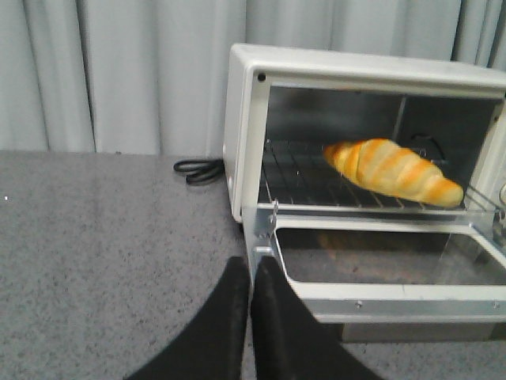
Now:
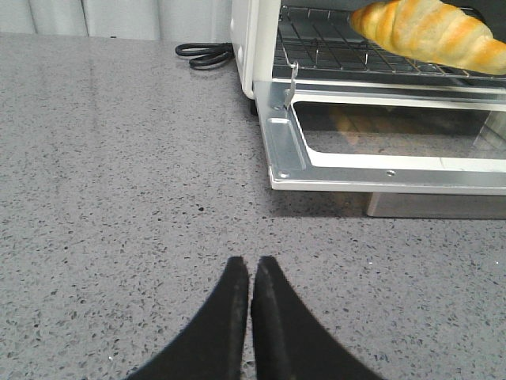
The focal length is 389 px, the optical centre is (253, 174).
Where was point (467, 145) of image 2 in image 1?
[433, 262]
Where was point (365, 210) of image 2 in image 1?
[340, 335]
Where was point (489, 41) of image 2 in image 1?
[438, 180]
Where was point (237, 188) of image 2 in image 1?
hidden
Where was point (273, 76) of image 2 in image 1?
[259, 202]
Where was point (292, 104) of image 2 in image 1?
[275, 231]
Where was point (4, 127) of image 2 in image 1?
[19, 253]
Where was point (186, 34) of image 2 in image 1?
[183, 147]
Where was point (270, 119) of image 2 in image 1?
[255, 248]
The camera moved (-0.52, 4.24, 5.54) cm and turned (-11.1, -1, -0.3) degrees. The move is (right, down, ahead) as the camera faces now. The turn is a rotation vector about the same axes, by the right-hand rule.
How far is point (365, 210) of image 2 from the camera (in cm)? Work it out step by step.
Match in image 1: (340, 335)
Lens distortion: small
Corrected for the turn = (340, 335) rotated by (11.1, 1, 0.3) degrees = (341, 253)
Disparity in y = 253 − 210 = 43 px
Pixels from centre = 253 − 174 = 79 px
Depth = (focal length × move down − pixels from centre × move ahead) / disparity = (389 × 4.24 − 79 × 5.54) / 43 = (1649.36 − 437.66) / 43 = 1211.7 / 43 = 28.2 cm
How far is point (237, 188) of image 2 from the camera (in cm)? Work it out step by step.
Match in image 1: hidden, so can't triangulate
Depth by eye ≈ 30.4 cm
